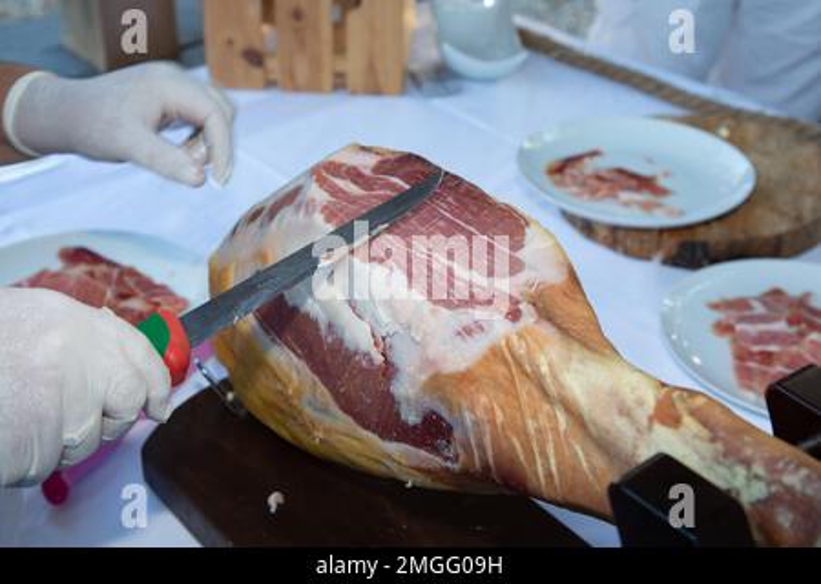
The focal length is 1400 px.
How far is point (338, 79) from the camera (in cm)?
151.9
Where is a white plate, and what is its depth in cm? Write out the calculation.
Pixel: (652, 154)
Endpoints: (519, 152), (754, 181)
Size in the image = √((754 − 519)² + (181 − 152)²) = 237 px
True size ≈ 23.0 cm
Distance from the camera = focal length × true size / size in the image = 1400 × 23.0 / 237 = 135.9 cm
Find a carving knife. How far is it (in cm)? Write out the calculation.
Pixel: (265, 283)
Endpoints: (155, 349), (440, 177)
Size in the image = √((440 − 155)² + (349 − 177)²) = 333 px
True size ≈ 21.0 cm
Distance from the camera = focal length × true size / size in the image = 1400 × 21.0 / 333 = 88.3 cm
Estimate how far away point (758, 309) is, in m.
1.153
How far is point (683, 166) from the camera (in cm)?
134.5
